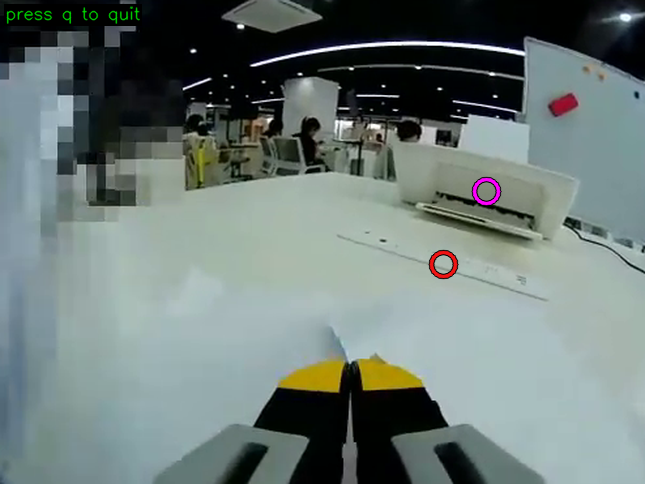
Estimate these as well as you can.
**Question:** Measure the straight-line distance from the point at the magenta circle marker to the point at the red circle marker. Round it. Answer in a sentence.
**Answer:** The straight-line distance between the point at the magenta circle marker and the point at the red circle marker is 32 cm.

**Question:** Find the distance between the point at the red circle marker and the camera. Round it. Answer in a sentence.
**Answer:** The distance between the lens and the point at the red circle marker is 32 cm.

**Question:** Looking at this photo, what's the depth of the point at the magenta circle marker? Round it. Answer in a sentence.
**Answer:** The z-distance from the camera to the point at the magenta circle marker is 52 cm.

